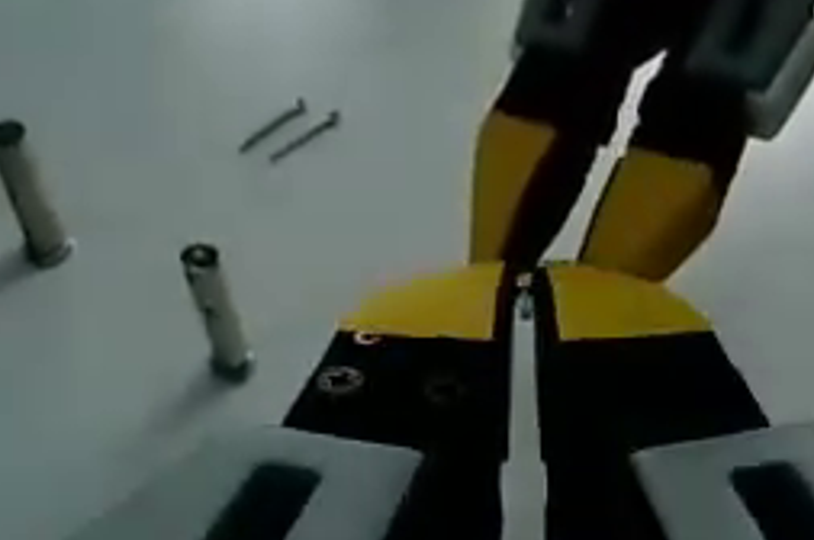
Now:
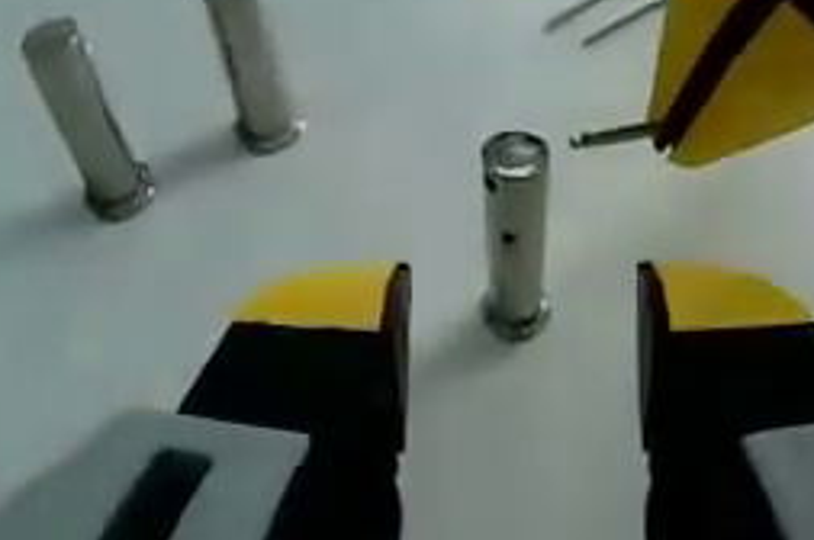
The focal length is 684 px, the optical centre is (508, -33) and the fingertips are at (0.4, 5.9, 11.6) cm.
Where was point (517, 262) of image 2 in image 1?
[221, 327]
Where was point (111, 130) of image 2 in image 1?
out of view
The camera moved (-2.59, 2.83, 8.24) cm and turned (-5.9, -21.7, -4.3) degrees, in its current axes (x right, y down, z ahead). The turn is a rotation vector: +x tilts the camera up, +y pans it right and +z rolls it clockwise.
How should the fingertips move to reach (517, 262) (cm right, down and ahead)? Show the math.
Match in image 1: (221, 327)
Lens distortion: too large to triangulate
Estimated depth ≈ 14.1 cm
Right of the camera ≈ 0.2 cm
Down from the camera ≈ 6.5 cm
Offset = (right, down, depth) - fingertips = (0.2, 6.5, 14.1) - (0.4, 5.9, 11.6) = (-0.2, 0.6, 2.5) cm
Would closing now pinch that exact spot? no
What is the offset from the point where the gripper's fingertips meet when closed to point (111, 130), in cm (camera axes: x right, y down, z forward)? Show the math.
Match in image 1: out of view, so can't triangulate
Estimated depth ≈ 17.5 cm
Right of the camera ≈ -11.9 cm
Down from the camera ≈ 4.9 cm
Offset = (right, down, depth) - fingertips = (-11.9, 4.9, 17.5) - (0.4, 5.9, 11.6) = (-12.3, -1.0, 5.9) cm
Would closing now pinch that exact spot? no
